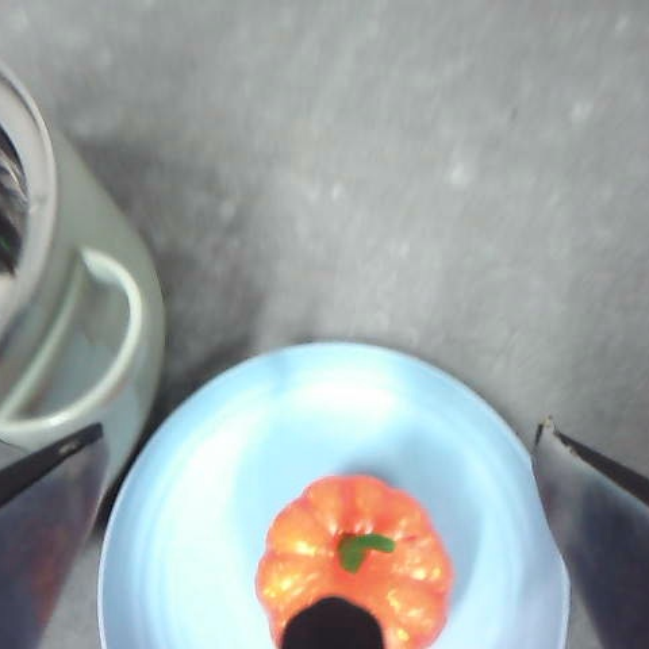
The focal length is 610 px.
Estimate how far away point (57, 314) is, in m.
0.212
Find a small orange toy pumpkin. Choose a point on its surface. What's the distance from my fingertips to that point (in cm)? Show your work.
Where the fingertips would meet: at (322, 440), depth ≈ 13.4 cm
Small orange toy pumpkin: at (356, 540), depth ≈ 22.2 cm
Ahead = object depth - fingertip depth = 22.2 - 13.4 = 8.8 cm
Right of the fingertips ≈ 1.2 cm
Down from the fingertips ≈ 5.3 cm
Straight-line distance = √(ahead² + right² + down²) = √(8.8² + 1.2² + 5.3²) = 10.3 cm
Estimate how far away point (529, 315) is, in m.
0.324
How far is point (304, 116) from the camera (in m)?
0.399
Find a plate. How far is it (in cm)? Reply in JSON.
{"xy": [295, 415], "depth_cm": 30.9}
